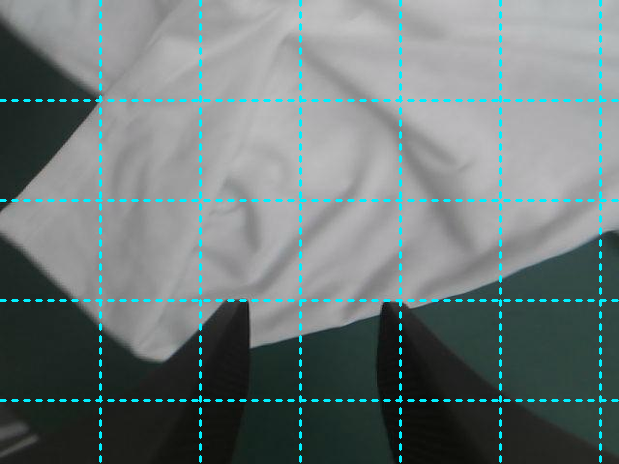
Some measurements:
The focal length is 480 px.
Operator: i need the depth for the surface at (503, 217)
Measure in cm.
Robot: About 27.0 cm.
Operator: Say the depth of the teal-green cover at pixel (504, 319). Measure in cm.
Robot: About 27.1 cm.
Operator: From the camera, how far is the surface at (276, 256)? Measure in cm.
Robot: About 27.1 cm.
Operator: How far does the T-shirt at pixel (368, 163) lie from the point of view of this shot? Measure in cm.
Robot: About 27.1 cm.
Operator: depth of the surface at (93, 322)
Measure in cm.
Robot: About 27.9 cm.
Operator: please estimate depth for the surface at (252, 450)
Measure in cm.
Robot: About 27.7 cm.
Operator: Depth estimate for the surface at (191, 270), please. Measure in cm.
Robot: About 27.1 cm.
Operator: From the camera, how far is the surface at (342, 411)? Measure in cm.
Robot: About 27.5 cm.
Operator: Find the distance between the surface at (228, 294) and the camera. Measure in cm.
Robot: About 27.1 cm.
